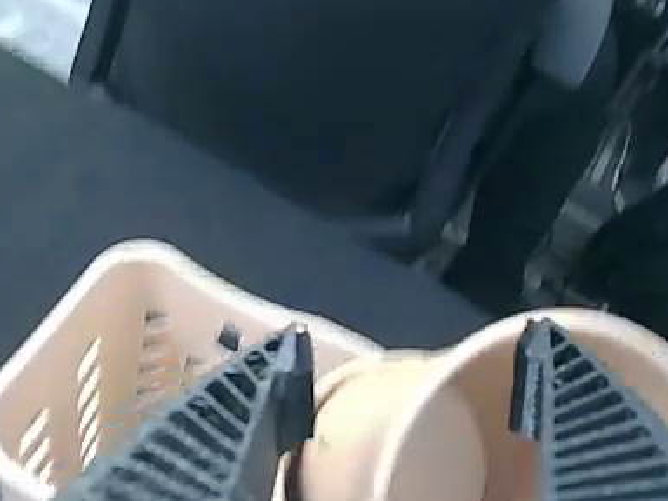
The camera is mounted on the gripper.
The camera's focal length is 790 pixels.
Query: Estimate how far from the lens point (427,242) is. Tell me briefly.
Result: Approximately 26.5 inches.
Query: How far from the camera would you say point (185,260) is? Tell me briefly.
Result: 16.1 inches.
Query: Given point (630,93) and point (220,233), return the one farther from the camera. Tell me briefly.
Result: I'd go with point (630,93).
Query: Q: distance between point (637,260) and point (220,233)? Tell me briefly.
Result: Close to 27.3 inches.
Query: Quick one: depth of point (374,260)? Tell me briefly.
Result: The depth is 17.1 inches.
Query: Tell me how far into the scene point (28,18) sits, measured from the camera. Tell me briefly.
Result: Close to 50.6 inches.
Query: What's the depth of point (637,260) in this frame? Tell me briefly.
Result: Roughly 37.9 inches from the viewpoint.
